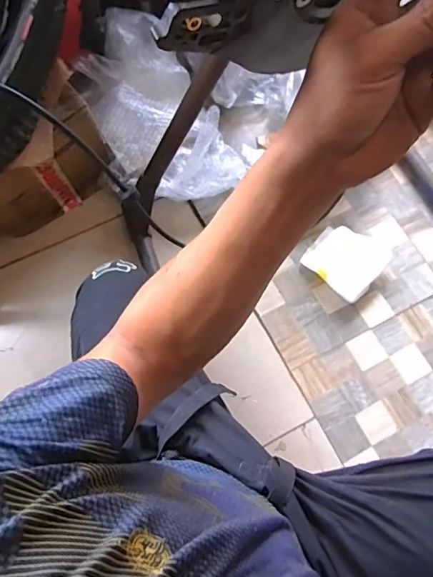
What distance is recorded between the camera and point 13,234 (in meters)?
1.037

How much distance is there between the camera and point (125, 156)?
101.6 cm

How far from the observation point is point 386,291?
1.005 m

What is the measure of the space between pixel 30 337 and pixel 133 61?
652mm

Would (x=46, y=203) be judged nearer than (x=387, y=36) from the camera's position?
No

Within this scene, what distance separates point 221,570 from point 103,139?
36.48 inches

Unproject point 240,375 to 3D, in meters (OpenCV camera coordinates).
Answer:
(0.049, 0.180, 0.942)

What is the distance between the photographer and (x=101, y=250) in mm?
1077

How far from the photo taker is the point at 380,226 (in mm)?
1061

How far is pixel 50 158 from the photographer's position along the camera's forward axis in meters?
0.855

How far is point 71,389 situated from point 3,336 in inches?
30.05

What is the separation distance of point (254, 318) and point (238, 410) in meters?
0.195

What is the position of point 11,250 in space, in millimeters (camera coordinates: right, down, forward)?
(-467, -87, 1046)

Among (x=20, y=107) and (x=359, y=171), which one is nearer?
(x=359, y=171)

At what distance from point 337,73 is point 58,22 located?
0.629 meters

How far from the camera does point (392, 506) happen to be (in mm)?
530

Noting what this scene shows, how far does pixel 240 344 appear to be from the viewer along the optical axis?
95.9 cm

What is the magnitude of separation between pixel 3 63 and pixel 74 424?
2.051ft

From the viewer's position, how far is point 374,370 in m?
0.954

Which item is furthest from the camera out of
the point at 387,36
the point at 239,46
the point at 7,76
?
the point at 7,76

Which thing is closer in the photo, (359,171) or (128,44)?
(359,171)

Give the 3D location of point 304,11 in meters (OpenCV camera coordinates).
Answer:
(0.053, -0.167, 0.277)

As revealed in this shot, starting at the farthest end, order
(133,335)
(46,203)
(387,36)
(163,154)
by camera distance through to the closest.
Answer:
(46,203), (163,154), (133,335), (387,36)
